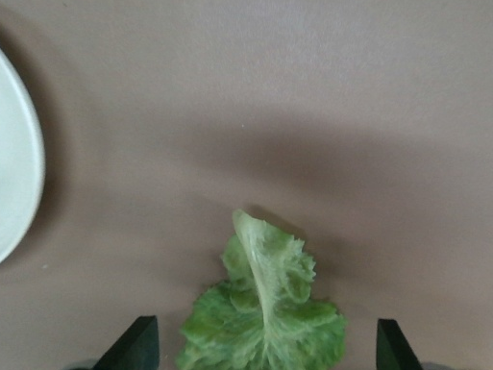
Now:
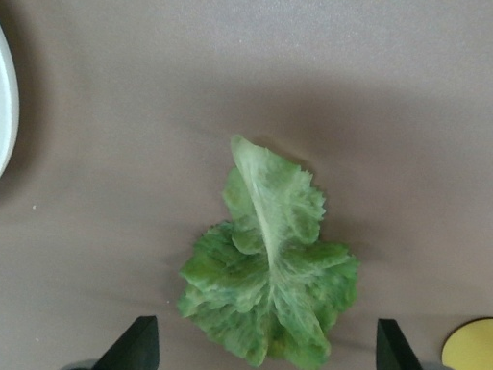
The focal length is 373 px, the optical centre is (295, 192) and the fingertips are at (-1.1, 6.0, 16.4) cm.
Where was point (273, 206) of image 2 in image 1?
[269, 270]
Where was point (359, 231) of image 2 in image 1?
[347, 291]
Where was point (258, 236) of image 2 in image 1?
[254, 296]
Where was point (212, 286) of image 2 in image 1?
[210, 343]
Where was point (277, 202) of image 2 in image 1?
[272, 267]
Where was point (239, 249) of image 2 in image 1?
[236, 308]
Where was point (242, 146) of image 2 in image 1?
[243, 219]
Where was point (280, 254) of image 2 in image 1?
[274, 313]
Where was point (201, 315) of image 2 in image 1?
out of view
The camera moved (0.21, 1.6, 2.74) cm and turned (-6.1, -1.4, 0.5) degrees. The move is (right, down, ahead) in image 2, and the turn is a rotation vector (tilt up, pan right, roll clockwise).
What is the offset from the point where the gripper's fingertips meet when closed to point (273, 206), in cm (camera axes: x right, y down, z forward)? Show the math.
Match in image 1: (269, 270)
Lens distortion: small
With the camera's turn undone = (269, 270) rotated by (6.1, 1.4, -0.5) degrees = (279, 229)
Parallax in y = 229 - 206 = 23 px
Pixels from centre = 229 - 192 = 37 px
Depth = (focal length * move down - pixels from centre * move ahead) / parallax = (373 * 1.6 - 37 * 2.74) / 23 = (596.8 - 101.38) / 23 = 495.42 / 23 = 21.5 cm
Right of the camera = (x - centre x) * depth / focal length = (273 - 295) * 21.5 / 373 = -1.3 cm
Down from the camera = (y - centre y) * depth / focal length = (206 - 192) * 21.5 / 373 = 0.8 cm
From the fingertips = (right, down, depth) - fingertips = (-1.3, 0.8, 21.5) - (-1.1, 6.0, 16.4) = (-0.2, -5.2, 5.1) cm
Between the fingers? no
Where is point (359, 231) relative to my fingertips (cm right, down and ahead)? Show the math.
Match in image 1: (347, 291)
Lens distortion: small
With the camera's turn undone = (347, 291) rotated by (6.1, 1.4, -0.5) degrees = (356, 249)
Parallax in y = 249 - 231 = 18 px
Pixels from centre = 249 - 192 = 57 px
Depth = (focal length * move down - pixels from centre * move ahead) / parallax = (373 * 1.6 - 57 * 2.74) / 18 = (596.8 - 156.18) / 18 = 440.62 / 18 = 24.5 cm
Right of the camera = (x - centre x) * depth / focal length = (359 - 295) * 24.5 / 373 = 4.2 cm
Down from the camera = (y - centre y) * depth / focal length = (231 - 192) * 24.5 / 373 = 2.6 cm
From the fingertips = (right, down, depth) - fingertips = (4.2, 2.6, 24.5) - (-1.1, 6.0, 16.4) = (5.3, -3.4, 8.1) cm
Between the fingers? no
